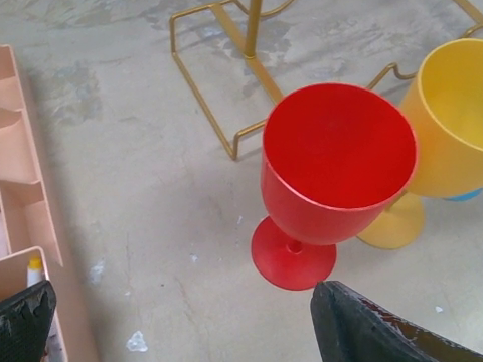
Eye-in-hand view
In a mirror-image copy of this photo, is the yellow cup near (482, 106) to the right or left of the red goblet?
Left.
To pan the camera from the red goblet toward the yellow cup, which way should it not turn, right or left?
Left.
